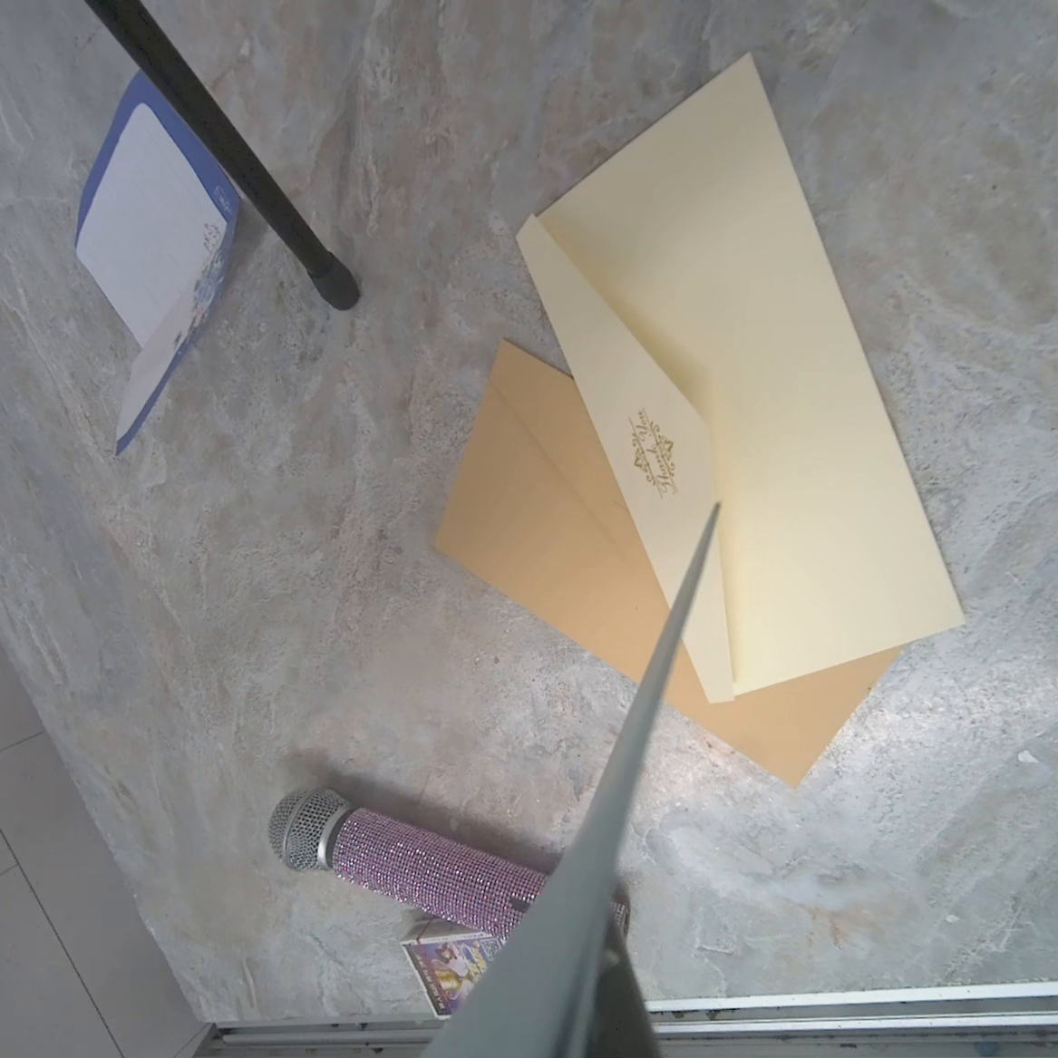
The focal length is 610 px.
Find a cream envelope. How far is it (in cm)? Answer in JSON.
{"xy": [676, 258], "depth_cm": 25.6}
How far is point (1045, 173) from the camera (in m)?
0.205
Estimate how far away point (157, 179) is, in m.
0.352
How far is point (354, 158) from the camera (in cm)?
30.2
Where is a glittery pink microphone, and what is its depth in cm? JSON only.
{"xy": [446, 878], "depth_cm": 35.8}
